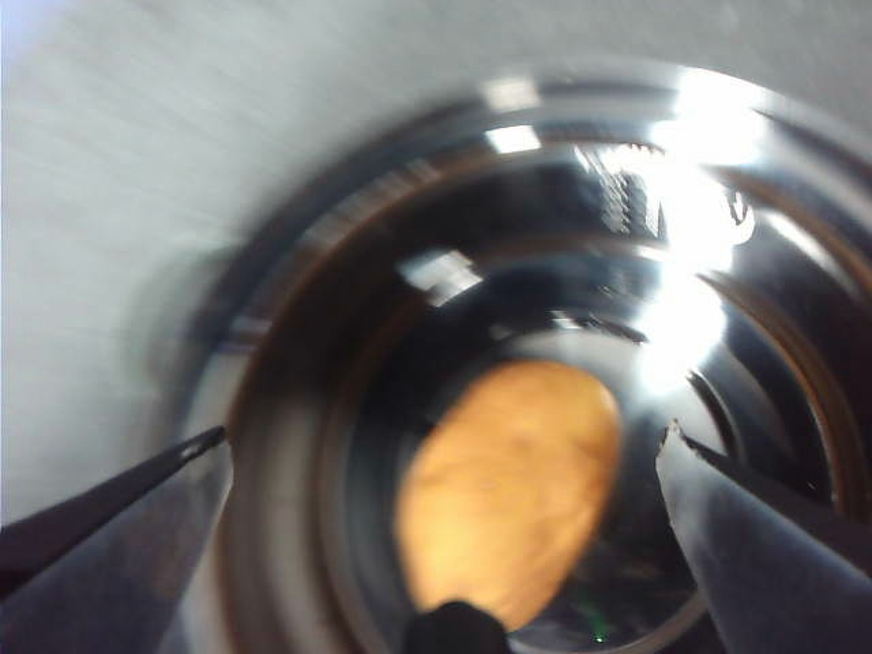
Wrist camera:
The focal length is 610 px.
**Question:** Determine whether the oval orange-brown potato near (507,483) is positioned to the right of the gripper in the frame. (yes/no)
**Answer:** Yes

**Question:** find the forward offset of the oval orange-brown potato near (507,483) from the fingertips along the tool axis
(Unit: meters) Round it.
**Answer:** ~0.04 meters

